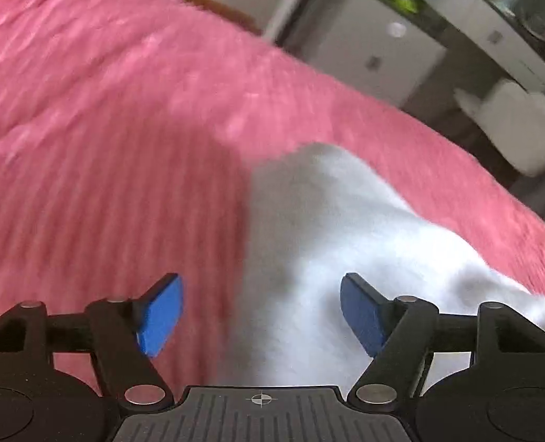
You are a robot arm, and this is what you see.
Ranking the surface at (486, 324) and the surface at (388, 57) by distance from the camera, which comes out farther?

The surface at (388, 57)

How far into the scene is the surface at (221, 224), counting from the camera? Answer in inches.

About 9.6 inches

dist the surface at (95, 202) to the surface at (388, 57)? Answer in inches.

About 50.7 inches

